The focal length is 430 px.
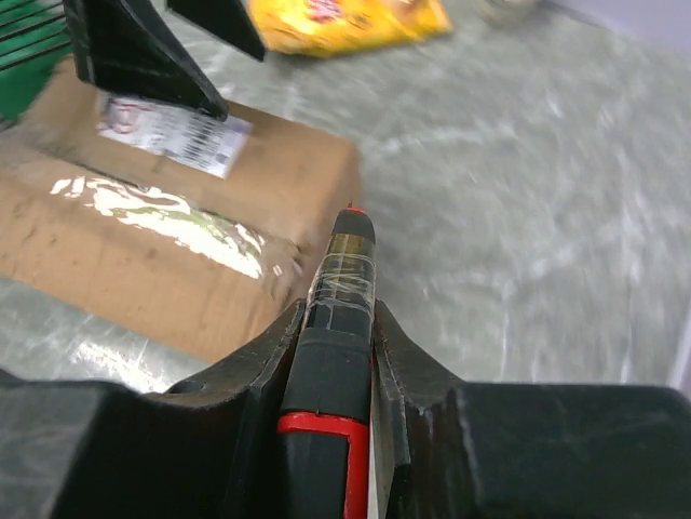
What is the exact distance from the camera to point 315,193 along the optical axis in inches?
12.03

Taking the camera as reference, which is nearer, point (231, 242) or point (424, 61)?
point (231, 242)

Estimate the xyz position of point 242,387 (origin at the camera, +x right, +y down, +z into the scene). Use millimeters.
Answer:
(-20, 23, 75)

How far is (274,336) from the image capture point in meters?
0.108

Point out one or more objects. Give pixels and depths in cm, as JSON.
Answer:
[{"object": "cutter", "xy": [344, 293], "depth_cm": 11.1}, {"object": "box", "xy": [163, 238], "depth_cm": 28.4}]

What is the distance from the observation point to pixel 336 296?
10.9cm

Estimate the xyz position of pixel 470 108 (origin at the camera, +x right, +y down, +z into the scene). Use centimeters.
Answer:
(14.7, -18.7, 53.2)

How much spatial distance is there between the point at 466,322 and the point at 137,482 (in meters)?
0.448

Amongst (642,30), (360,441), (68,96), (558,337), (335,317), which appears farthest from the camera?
(642,30)

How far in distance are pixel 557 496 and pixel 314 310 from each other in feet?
0.263

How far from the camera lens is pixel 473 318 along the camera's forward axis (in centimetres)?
46.3

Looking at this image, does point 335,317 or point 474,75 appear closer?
point 335,317

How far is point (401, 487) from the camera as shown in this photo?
66mm

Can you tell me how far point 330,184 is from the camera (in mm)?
306

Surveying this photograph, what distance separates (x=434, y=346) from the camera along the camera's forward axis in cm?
45.7

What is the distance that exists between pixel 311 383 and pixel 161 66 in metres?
0.238

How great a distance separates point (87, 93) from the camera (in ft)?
1.098

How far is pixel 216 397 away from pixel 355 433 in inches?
1.11
